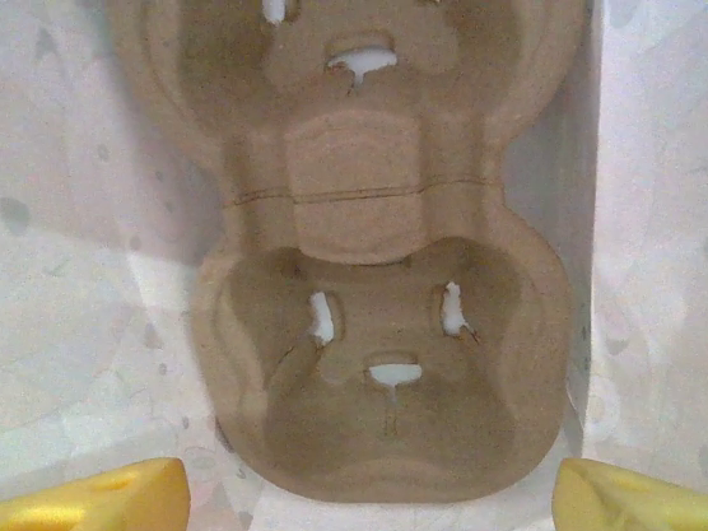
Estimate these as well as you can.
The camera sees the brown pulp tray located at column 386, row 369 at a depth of 196 mm.
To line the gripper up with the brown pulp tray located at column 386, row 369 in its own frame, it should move 6 mm right and 38 mm down.
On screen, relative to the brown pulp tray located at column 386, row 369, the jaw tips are lower.
